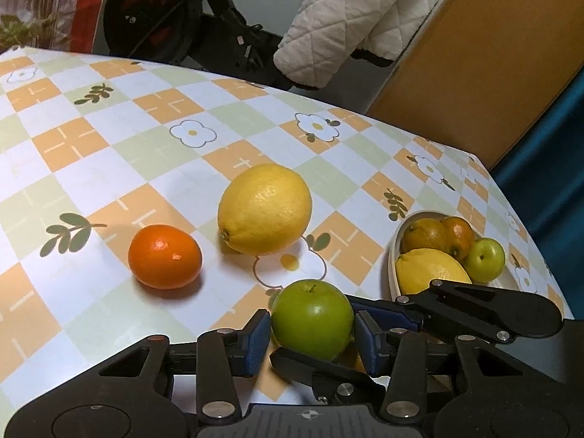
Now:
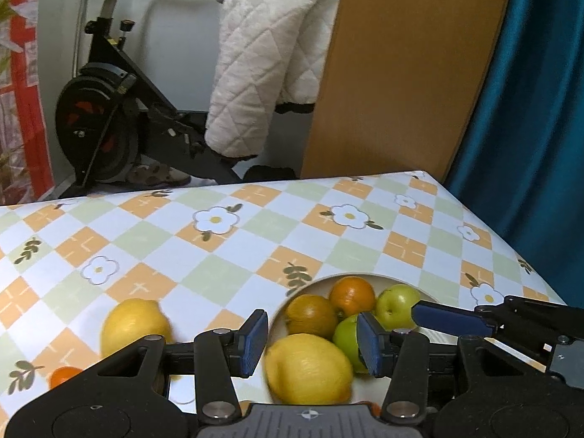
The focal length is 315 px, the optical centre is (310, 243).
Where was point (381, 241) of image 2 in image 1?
[455, 200]
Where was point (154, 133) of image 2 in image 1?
[211, 39]
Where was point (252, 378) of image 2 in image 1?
[367, 286]
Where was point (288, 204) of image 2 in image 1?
[380, 139]
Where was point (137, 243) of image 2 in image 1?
[238, 120]
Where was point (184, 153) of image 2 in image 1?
[238, 67]
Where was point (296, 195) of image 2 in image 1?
[385, 133]
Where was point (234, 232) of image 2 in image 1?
[336, 143]
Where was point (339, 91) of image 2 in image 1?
[431, 58]
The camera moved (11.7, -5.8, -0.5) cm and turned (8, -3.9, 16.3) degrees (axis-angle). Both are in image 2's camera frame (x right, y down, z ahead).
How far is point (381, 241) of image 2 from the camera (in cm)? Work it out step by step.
In image 1: (455, 200)
Lens distortion: too large to triangulate
Depth by eye ≈ 39.7 cm
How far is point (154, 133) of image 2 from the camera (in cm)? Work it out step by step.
In image 1: (211, 39)
Lens distortion: too large to triangulate
Depth by eye ≈ 95.7 cm
